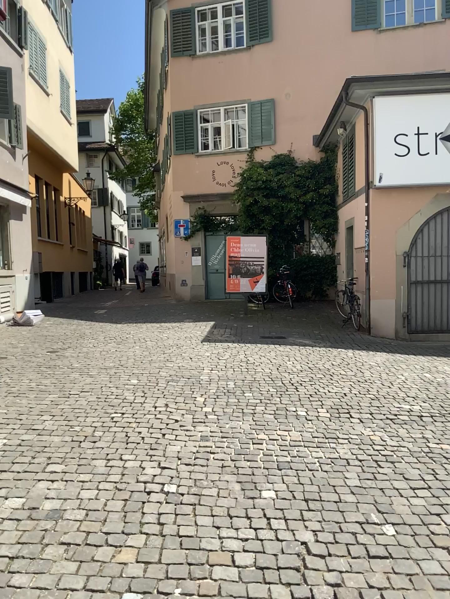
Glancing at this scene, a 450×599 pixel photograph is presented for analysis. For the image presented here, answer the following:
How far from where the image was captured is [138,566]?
91.3 inches

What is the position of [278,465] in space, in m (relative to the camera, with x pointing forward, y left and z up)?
(3.50, -0.37, -1.18)

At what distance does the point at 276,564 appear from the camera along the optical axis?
2.38m

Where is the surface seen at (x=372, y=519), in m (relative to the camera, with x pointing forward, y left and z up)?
(2.81, -0.83, -1.25)

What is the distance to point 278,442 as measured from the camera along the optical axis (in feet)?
13.0

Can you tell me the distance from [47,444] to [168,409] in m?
1.22

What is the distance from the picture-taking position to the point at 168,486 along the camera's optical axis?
311 centimetres

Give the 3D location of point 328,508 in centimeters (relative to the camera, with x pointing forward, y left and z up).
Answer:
(293, -60, -123)

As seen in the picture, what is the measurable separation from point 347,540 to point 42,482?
6.12 ft

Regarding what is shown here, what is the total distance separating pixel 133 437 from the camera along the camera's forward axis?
12.8ft

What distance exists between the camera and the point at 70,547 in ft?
8.04

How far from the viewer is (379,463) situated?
11.7 ft

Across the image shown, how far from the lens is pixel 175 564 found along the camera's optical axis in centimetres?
234

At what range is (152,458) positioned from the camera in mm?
3521
